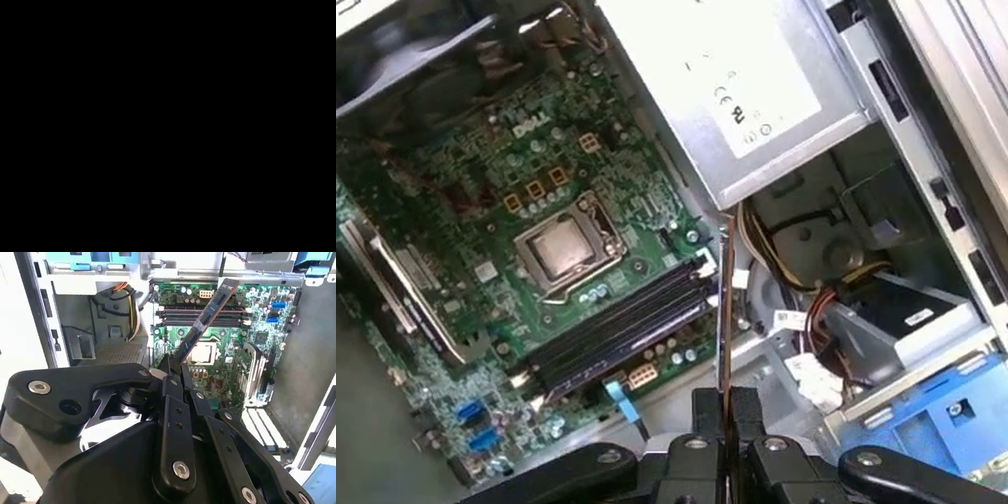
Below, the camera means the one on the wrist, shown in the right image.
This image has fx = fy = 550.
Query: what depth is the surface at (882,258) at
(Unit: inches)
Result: Its depth is about 15.3 in.
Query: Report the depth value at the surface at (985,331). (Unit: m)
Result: 0.238 m.
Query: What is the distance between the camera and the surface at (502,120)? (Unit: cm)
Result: The camera is 37.8 cm from the surface at (502,120).
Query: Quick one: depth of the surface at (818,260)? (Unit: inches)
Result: I'd estimate 15.6 in.
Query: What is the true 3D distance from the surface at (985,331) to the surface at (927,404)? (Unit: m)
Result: approx 0.041 m
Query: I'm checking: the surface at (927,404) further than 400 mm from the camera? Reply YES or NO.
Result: NO.
